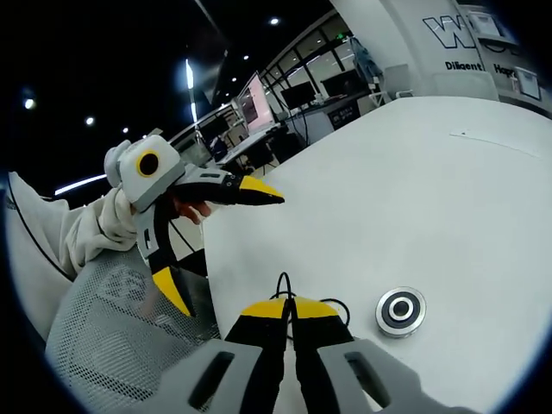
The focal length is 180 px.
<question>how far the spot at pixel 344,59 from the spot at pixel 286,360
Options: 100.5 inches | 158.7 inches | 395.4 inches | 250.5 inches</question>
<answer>158.7 inches</answer>
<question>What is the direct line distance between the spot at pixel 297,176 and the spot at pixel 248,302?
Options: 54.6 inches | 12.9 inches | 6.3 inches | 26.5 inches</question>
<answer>12.9 inches</answer>
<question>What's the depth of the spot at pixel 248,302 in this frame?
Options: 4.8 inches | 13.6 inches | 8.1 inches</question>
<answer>8.1 inches</answer>
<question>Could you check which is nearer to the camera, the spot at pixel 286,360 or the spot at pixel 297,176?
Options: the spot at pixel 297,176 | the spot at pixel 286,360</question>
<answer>the spot at pixel 286,360</answer>
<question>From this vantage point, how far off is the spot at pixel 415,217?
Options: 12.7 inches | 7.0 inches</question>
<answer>7.0 inches</answer>
